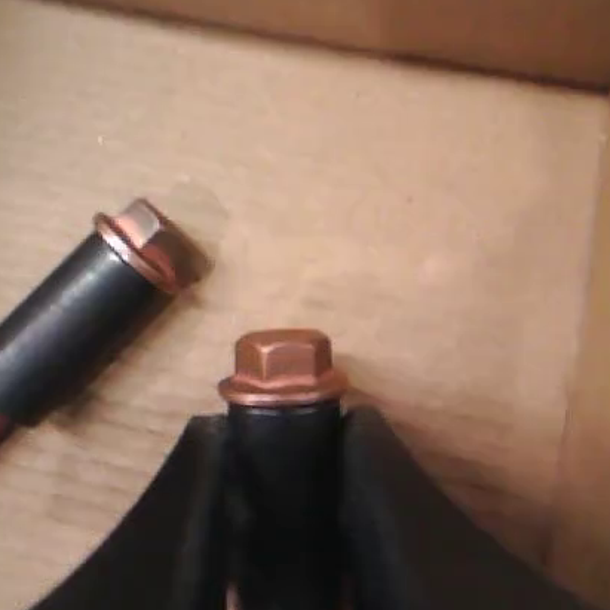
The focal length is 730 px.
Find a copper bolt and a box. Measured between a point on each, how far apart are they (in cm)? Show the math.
Copper bolt: pixel (284, 365), depth ≈ 10.9 cm
Box: pixel (456, 153), depth ≈ 14.3 cm
Gap across the image ≈ 5.0 cm
Depth gap = 14.3 - 10.9 = 3.4 cm
Straight-line distance = √(gap across the image² + depth gap²) = √(5.0² + 3.4²) = 6.0 cm
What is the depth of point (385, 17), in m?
0.13
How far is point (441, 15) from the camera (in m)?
0.13
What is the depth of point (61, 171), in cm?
14.6
